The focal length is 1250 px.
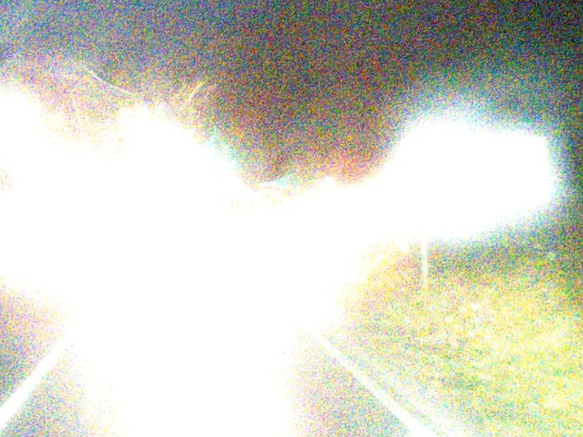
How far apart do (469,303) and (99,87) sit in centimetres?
489

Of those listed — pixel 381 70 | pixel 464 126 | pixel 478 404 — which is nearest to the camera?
pixel 478 404

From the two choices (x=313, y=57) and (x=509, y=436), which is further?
(x=313, y=57)

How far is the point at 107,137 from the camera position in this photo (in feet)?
44.7

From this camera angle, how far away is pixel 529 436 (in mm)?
8071

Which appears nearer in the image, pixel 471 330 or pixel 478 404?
pixel 478 404

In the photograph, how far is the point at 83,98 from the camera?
13597 mm

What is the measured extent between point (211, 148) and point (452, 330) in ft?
10.9

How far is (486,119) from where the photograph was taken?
1764cm

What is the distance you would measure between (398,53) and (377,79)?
1.50ft

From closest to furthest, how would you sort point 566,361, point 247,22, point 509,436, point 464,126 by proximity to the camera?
point 509,436 < point 566,361 < point 247,22 < point 464,126

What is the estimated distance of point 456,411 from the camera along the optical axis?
30.5 feet

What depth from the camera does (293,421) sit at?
45.0 ft

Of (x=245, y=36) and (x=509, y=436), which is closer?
(x=509, y=436)

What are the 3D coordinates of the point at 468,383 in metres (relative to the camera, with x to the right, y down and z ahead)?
(1.49, 1.33, 10.67)

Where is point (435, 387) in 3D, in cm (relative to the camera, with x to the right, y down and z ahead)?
(119, 134, 1046)

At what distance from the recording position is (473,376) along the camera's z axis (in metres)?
11.2

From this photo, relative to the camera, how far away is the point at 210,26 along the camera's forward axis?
45.0 ft

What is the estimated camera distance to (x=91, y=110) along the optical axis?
1370 cm

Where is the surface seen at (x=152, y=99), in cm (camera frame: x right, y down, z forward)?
(-153, -126, 1367)

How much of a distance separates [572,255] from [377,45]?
14.5 ft

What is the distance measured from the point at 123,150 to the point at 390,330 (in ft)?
13.3

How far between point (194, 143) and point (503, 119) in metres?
5.60
